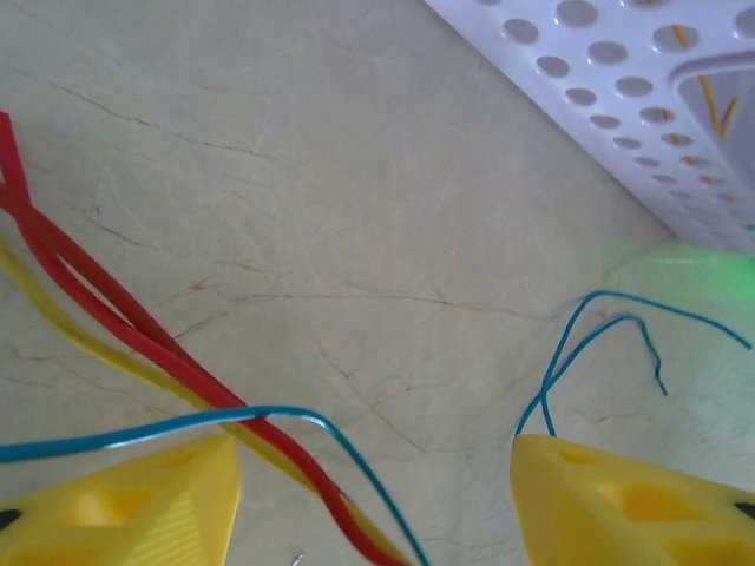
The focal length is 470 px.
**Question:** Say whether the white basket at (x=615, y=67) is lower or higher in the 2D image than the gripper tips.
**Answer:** Higher

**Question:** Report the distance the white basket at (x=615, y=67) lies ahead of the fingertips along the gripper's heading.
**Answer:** Approximately 5.5 centimetres

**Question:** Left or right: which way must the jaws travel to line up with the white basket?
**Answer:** Right

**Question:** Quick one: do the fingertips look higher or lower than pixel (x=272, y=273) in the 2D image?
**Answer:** Lower

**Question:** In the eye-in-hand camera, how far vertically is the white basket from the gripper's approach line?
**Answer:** Up by 7.1 centimetres

